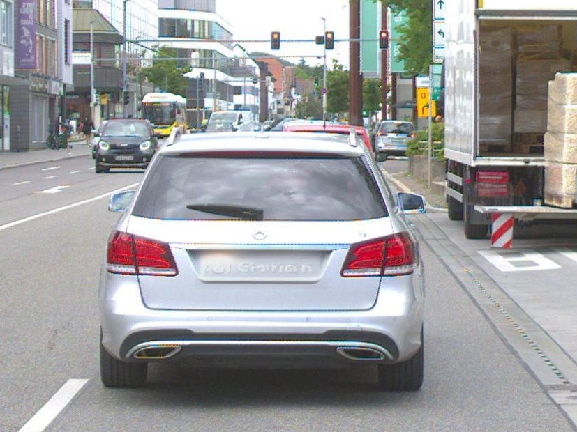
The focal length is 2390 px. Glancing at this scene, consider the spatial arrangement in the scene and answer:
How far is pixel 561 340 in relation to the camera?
17067 millimetres

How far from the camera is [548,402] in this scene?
1346 centimetres

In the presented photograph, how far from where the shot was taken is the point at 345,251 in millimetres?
12400

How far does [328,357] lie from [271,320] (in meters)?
0.35

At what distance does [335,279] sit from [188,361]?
874 mm

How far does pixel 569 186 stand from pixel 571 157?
35 centimetres

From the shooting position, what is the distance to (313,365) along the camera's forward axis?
12.3m

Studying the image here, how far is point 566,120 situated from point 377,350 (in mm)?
21487

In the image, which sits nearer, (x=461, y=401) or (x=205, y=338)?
(x=205, y=338)

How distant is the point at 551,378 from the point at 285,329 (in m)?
2.96

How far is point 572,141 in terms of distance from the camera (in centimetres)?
2807

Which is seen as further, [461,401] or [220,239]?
[461,401]

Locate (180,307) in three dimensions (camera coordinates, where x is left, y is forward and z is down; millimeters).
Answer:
(561, 12402, 471)

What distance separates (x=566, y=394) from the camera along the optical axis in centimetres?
1383

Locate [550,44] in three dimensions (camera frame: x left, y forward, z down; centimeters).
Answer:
(-379, 3452, -247)

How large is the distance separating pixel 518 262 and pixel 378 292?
14.0 meters

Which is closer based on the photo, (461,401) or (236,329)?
(236,329)

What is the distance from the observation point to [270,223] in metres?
12.4

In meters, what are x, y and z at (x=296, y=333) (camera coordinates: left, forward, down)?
(-0.04, 12.29, 0.60)

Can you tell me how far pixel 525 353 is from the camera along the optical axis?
16.1 m

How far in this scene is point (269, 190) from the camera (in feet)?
41.1
